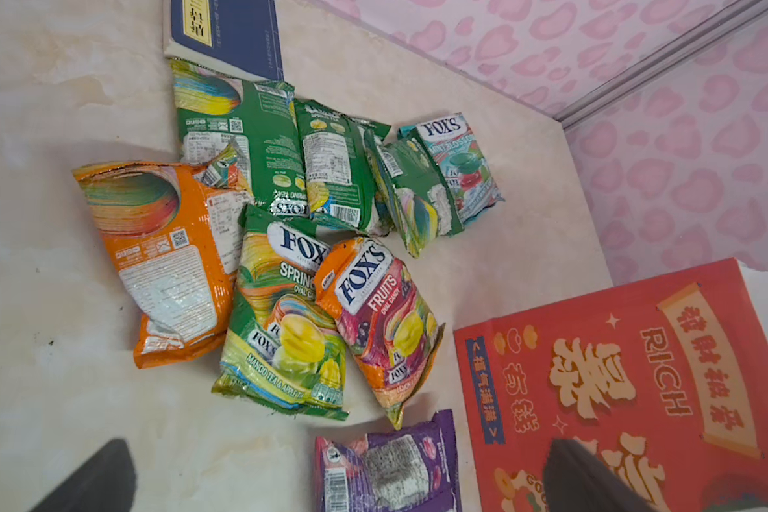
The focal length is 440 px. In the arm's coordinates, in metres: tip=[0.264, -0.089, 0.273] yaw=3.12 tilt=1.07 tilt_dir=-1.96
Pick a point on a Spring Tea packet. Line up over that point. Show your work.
Spring Tea packet: pixel (234, 111)
Going straight down, the gripper lands at: (111, 468)
Offset right in the image ≈ 0.041 m
Offset up in the image ≈ 0.276 m
Image right, in the arm's axes = (cos(yaw), sin(yaw)) = (cos(3.12), sin(3.12)) = (-1.000, 0.022)
Image up, in the arm's axes = (-sin(yaw), cos(yaw)) = (-0.022, -1.000)
Move = offset right × image right + offset up × image up = 0.041 × (-1.000, 0.022) + 0.276 × (-0.022, -1.000) = (-0.047, -0.275) m
Goal = tip + move = (0.264, -0.089) + (-0.047, -0.275) = (0.217, -0.364) m
Distance to move = √((-0.047)² + (-0.275)²) = 0.279 m
Lined up before the move (within 0.02 m)? 0.279 ≥ 0.02, so no
